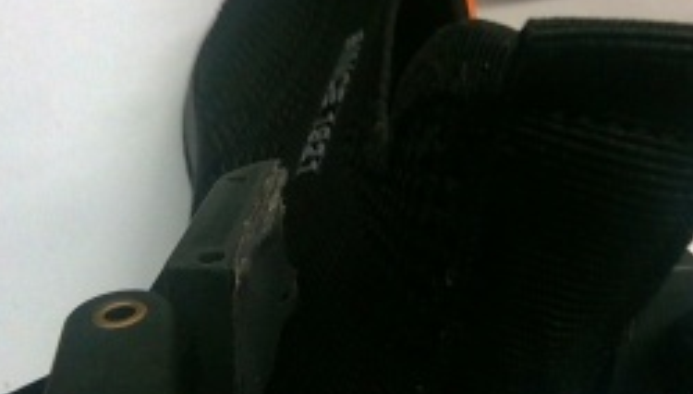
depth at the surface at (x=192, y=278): 7 cm.
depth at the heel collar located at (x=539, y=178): 6 cm.
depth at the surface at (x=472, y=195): 7 cm.
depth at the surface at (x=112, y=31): 26 cm.
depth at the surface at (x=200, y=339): 8 cm.
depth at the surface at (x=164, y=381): 6 cm.
